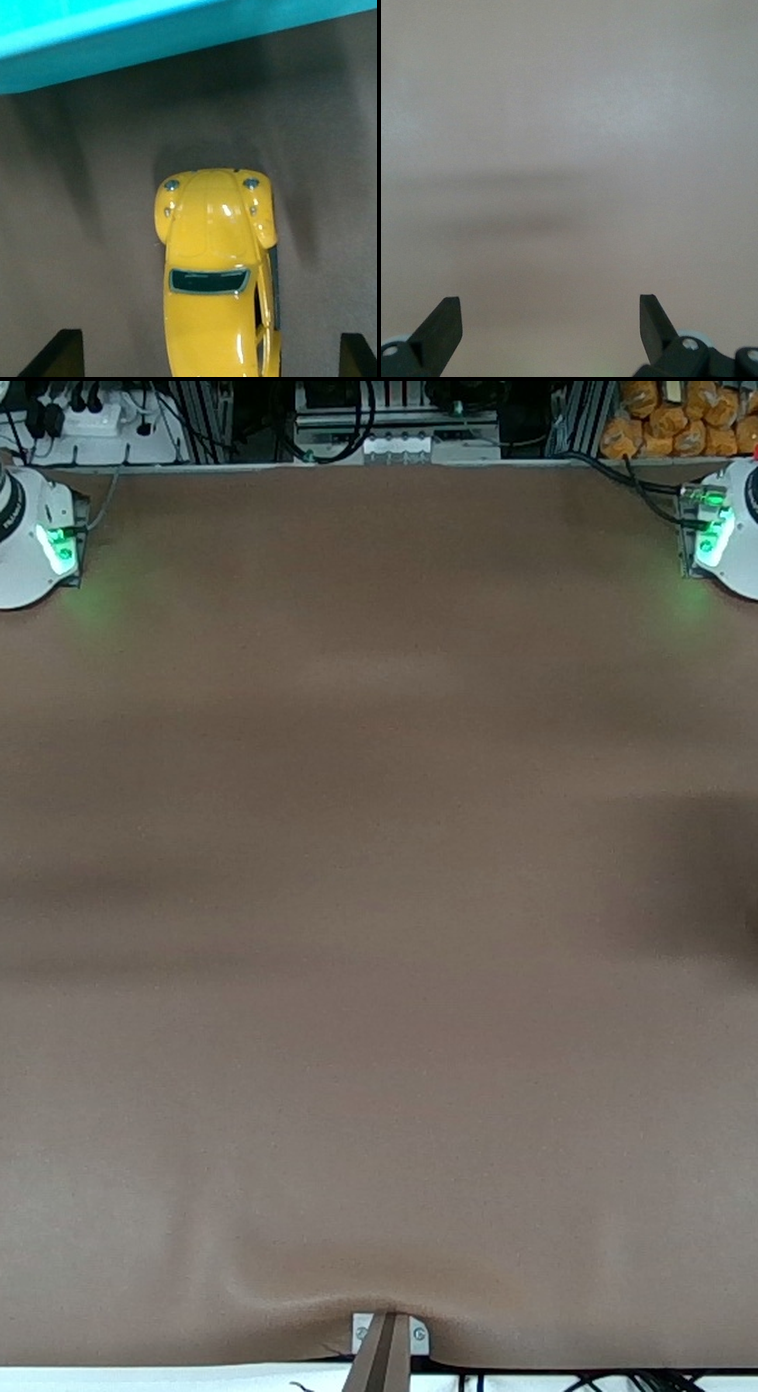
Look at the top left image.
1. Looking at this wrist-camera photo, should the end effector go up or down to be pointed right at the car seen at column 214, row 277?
That's a move up.
